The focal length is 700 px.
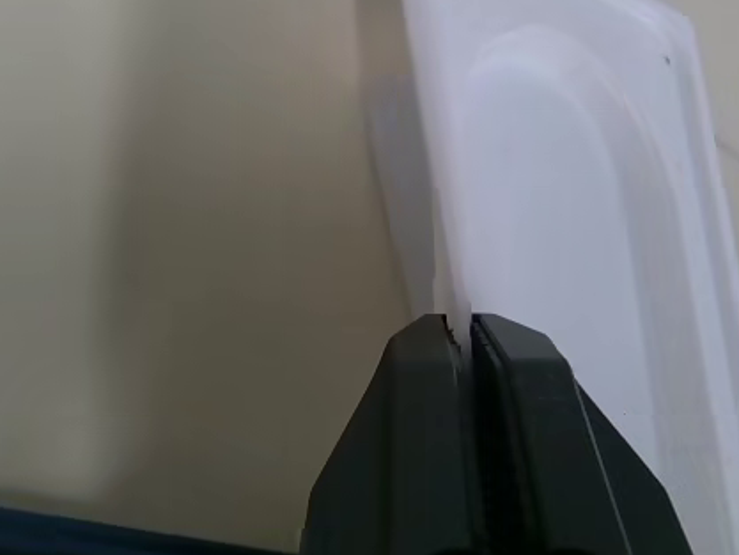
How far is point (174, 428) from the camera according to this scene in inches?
3.72

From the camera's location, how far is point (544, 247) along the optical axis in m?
0.14

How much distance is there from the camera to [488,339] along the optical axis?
0.272ft

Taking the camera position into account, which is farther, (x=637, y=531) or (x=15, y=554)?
(x=15, y=554)

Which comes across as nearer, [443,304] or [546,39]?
[443,304]

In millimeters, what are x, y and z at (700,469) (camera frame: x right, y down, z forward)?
(69, 40, 143)

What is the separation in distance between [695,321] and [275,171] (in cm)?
9.9

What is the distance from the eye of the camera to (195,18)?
4.49 inches

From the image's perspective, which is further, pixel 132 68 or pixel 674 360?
pixel 674 360

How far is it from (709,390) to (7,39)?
14.4 centimetres

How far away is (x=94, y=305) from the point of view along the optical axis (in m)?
0.09

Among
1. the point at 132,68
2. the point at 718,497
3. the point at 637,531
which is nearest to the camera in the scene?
the point at 637,531

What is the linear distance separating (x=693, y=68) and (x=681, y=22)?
0.045 ft

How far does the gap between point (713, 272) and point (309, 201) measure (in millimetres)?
98

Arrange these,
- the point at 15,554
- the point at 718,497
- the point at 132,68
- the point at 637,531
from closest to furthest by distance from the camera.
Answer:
1. the point at 637,531
2. the point at 15,554
3. the point at 132,68
4. the point at 718,497

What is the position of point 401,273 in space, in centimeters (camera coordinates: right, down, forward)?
(0.6, -0.1, 12.1)

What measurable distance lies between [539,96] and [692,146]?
0.147 feet

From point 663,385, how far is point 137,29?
0.12 metres

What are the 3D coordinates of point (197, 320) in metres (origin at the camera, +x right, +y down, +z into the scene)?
(-0.024, 0.006, 0.101)

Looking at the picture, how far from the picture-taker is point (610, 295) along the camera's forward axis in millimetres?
146

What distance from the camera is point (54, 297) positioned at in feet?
0.30

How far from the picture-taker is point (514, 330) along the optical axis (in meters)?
0.09

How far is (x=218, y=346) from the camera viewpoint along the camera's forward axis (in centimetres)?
10.1
